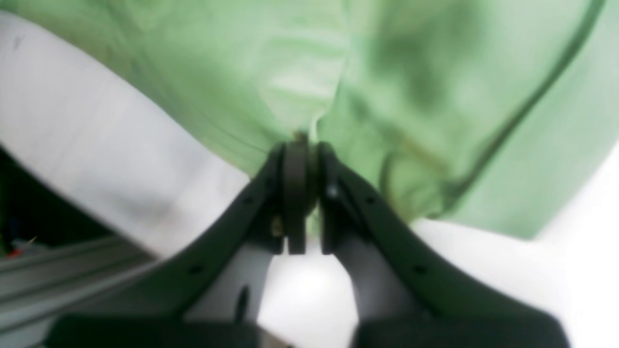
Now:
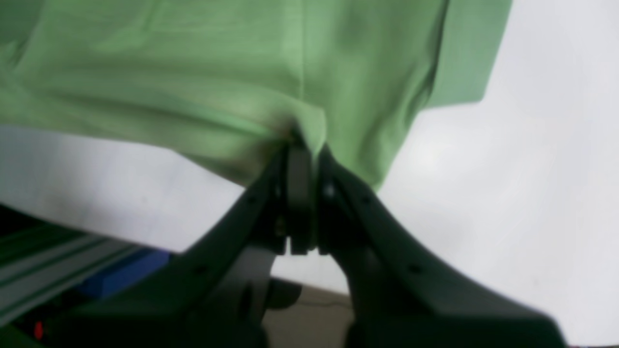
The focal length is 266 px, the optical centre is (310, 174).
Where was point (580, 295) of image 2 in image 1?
out of view
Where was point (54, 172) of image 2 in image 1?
[167, 205]
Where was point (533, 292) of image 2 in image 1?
out of view
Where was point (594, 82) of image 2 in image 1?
out of view
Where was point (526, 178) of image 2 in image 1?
out of view
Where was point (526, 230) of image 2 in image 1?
out of view
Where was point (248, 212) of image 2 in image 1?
on the gripper
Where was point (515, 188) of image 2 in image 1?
out of view
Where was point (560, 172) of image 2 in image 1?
out of view
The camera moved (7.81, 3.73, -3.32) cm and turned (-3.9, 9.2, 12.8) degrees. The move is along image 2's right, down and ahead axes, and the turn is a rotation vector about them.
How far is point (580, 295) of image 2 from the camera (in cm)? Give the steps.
In image 1: out of view, so can't triangulate
Depth ≈ 19.2 cm
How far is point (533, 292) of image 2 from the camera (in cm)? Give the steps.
In image 1: out of view, so can't triangulate
Depth ≈ 19.3 cm
